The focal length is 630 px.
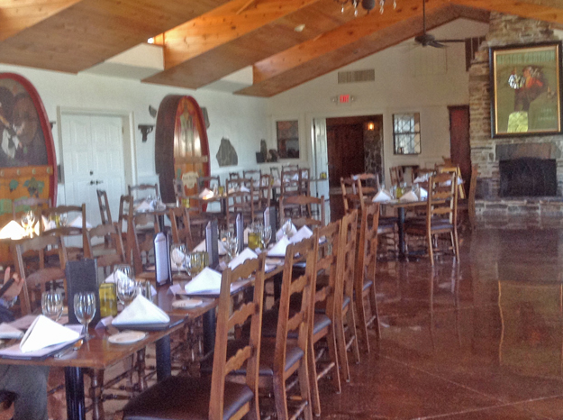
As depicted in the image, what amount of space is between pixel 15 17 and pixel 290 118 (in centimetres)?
947

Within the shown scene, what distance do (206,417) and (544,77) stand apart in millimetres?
11809

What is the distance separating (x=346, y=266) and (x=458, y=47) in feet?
36.9

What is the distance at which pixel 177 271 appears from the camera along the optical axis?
12.2 feet

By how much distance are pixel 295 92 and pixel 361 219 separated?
11527mm

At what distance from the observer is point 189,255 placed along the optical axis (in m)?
3.41

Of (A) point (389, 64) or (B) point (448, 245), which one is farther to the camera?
(A) point (389, 64)

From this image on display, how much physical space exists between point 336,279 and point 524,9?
32.6 feet

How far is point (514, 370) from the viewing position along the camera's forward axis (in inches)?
160

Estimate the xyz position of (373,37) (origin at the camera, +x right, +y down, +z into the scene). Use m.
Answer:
(1.93, -3.63, 13.24)

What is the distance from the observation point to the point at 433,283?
652 centimetres

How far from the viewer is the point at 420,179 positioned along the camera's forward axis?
905cm

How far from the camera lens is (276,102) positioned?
15772 mm

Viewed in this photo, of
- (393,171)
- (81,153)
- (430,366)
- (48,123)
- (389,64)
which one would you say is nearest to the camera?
(430,366)

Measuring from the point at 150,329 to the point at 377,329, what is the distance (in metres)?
2.62

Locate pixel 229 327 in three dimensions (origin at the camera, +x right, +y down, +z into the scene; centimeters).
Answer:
(-20, 44, 242)

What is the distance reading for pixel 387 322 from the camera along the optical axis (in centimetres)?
525

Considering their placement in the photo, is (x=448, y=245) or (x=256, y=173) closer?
(x=448, y=245)

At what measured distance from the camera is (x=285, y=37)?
11.1 metres

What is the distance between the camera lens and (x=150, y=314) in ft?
8.50

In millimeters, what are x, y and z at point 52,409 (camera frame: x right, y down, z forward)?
(-1319, 1147, 3683)

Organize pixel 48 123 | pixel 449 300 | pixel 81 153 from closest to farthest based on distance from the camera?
pixel 449 300 < pixel 48 123 < pixel 81 153

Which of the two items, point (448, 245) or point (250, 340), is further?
point (448, 245)
